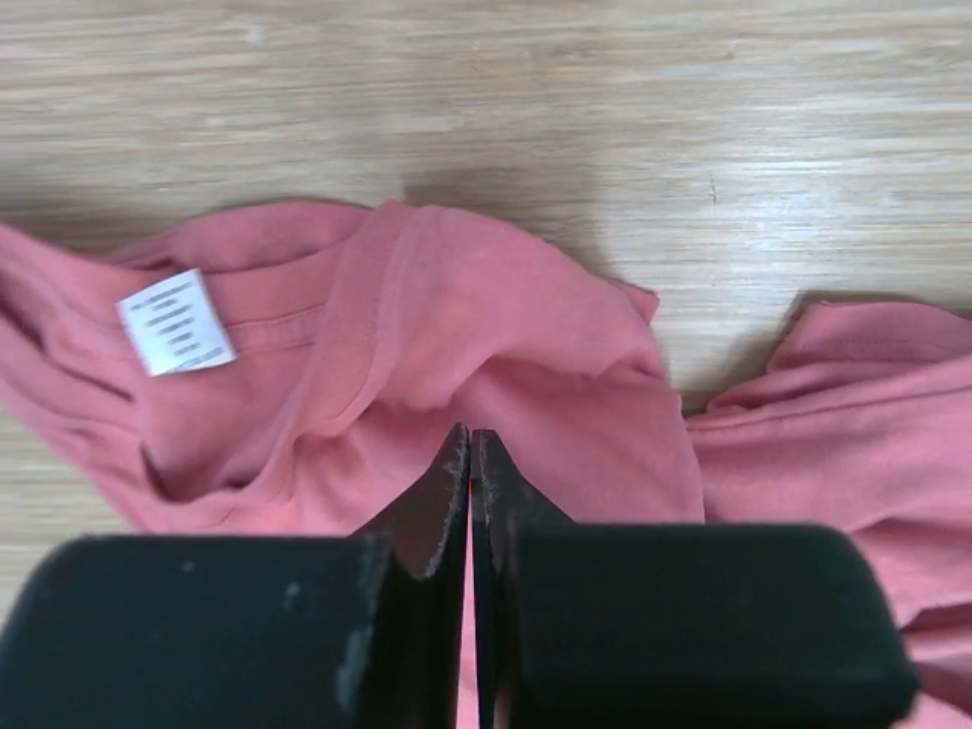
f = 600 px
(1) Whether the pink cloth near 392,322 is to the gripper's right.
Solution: No
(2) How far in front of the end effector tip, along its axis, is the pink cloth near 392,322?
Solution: About 0.041 m
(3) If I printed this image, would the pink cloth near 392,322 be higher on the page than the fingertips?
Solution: Yes
